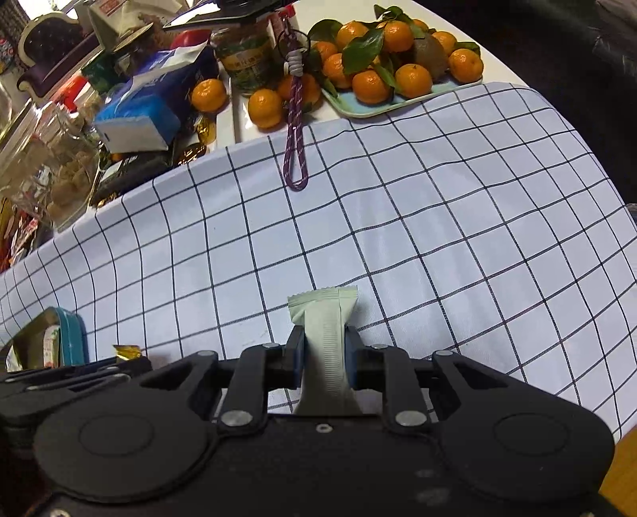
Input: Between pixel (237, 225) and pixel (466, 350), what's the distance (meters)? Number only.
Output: 0.209
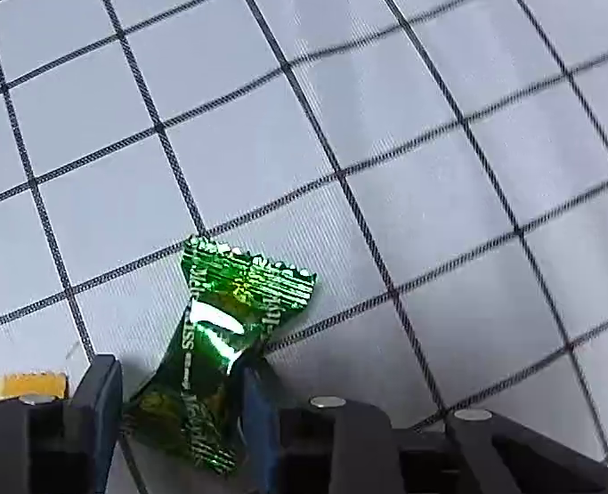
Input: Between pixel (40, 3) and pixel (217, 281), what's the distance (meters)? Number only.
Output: 0.113
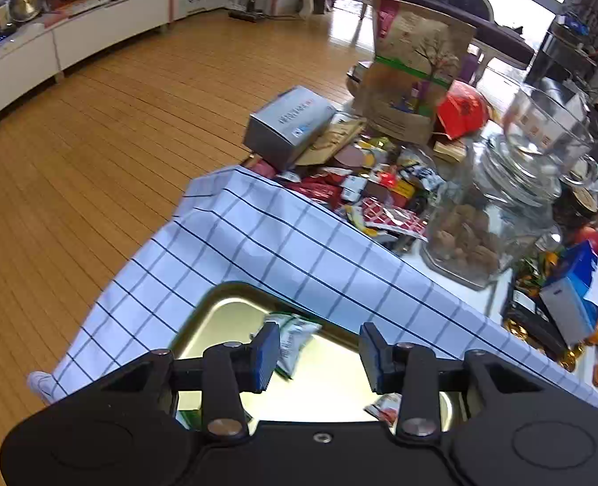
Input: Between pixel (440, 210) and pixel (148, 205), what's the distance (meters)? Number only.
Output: 0.707
